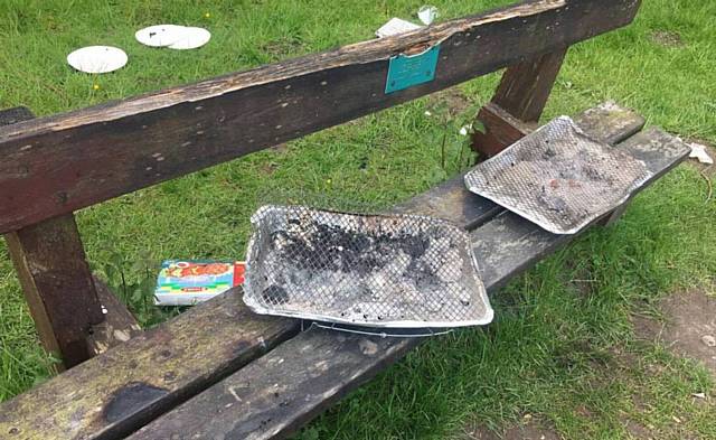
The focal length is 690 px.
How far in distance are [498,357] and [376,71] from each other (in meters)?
1.10

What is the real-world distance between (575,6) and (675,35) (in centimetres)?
259

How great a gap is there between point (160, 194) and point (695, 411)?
2165mm

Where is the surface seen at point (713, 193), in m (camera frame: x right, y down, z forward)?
(1.68, -0.13, 3.26)

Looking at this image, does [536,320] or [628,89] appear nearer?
[536,320]

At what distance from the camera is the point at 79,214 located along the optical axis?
8.91ft

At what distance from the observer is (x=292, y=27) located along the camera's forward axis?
4000mm

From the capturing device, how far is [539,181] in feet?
7.48

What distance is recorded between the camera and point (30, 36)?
3637mm

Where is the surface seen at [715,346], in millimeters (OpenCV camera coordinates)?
(1330, 470, 2566)

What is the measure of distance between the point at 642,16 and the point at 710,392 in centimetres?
294

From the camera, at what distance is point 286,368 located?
1.62 metres

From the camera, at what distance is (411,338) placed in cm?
172

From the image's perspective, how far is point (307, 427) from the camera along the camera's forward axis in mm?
2051

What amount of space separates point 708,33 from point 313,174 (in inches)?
118

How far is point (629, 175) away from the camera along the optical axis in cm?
238

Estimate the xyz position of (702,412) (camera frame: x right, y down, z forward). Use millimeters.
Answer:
(1157, 647, 2320)

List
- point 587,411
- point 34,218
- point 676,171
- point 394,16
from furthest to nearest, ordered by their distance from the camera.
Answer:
point 394,16 > point 676,171 > point 587,411 > point 34,218

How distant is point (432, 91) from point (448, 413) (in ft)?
3.30

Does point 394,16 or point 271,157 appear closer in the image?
point 271,157

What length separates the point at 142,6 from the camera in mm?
4062

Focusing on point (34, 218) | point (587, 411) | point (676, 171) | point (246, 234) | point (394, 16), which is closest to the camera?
point (34, 218)

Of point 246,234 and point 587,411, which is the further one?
point 246,234
